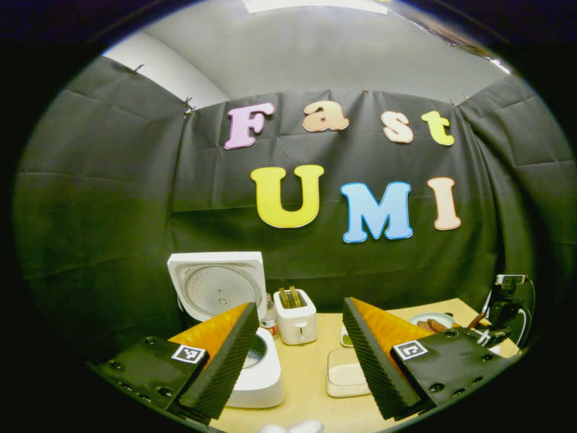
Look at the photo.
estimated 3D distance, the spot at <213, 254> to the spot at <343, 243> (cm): 63
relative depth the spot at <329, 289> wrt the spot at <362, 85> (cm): -100
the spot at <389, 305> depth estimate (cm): 83
